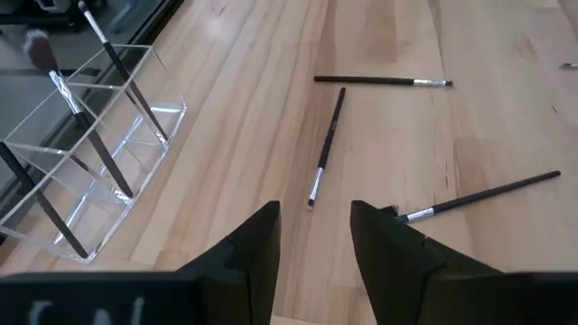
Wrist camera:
Q1. Which side of the image has the silver ferrule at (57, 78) in it, right or left?
Options: right | left
A1. left

Q2. After a pan to centre the silver ferrule that goes twice as far as needed, on which side of centre does the silver ferrule end up, right or left?
Options: right | left
A2. right

